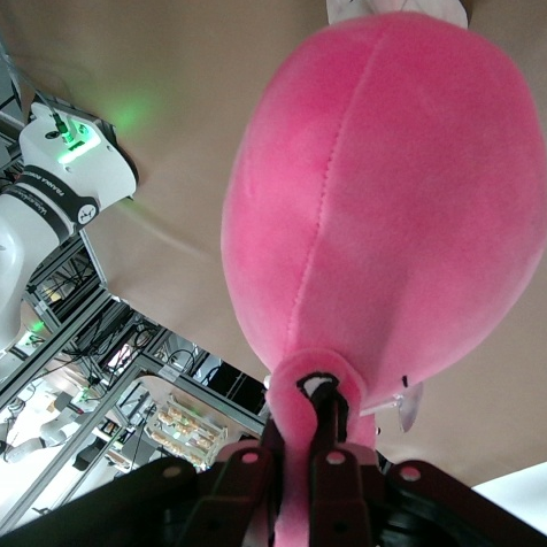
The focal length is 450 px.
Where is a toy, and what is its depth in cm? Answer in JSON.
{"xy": [386, 191], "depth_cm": 14.6}
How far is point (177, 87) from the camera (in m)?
0.596
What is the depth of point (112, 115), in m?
0.711
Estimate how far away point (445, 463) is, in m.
1.191
